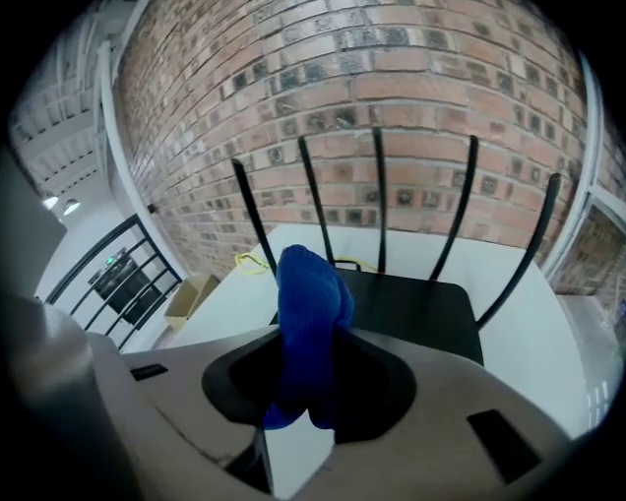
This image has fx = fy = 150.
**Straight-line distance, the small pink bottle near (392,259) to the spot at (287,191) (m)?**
This photo doesn't show any small pink bottle.

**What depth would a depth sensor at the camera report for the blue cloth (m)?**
Approximately 0.08 m.

